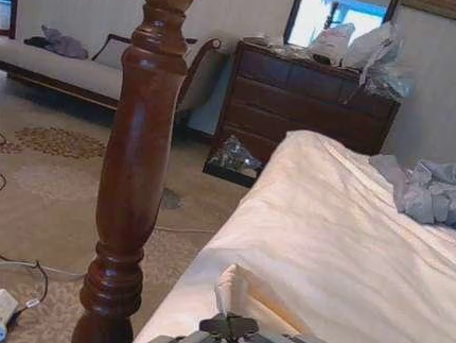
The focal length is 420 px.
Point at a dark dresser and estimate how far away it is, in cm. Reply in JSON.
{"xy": [278, 96], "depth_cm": 292.2}
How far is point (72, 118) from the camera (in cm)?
326.2
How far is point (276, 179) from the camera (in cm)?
95.1
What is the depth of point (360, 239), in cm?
72.6
